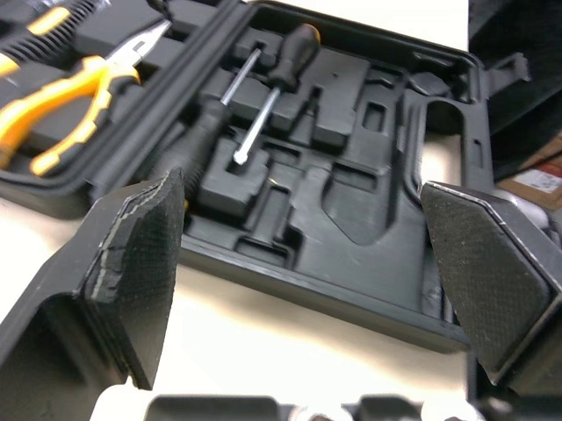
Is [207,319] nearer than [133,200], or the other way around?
[133,200]

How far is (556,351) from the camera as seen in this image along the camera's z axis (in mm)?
58

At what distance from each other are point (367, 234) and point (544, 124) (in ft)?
3.01

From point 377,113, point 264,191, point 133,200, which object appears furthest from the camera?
point 377,113

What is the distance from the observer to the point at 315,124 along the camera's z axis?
21.4 cm

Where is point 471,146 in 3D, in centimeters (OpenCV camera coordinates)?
(11.4, -3.7, 20.5)

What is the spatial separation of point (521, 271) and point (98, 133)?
0.651ft

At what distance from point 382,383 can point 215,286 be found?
0.301 ft

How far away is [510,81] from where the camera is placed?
232mm

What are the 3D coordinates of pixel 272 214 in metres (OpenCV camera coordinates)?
(-0.004, 0.003, 0.190)

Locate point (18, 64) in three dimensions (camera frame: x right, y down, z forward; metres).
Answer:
(-0.161, -0.089, 0.213)

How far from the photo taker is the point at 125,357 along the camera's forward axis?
63mm

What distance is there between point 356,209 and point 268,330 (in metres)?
0.08

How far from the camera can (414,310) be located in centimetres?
15.6

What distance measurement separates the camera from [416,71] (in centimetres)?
27.5

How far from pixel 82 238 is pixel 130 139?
134 millimetres

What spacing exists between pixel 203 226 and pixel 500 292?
0.14 meters

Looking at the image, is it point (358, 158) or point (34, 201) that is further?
point (358, 158)

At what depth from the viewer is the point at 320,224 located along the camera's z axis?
17.5 centimetres

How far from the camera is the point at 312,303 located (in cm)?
15.8

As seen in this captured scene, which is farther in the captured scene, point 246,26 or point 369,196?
point 246,26

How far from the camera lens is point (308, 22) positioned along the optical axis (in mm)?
277

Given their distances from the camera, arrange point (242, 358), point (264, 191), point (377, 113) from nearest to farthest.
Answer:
point (242, 358), point (264, 191), point (377, 113)
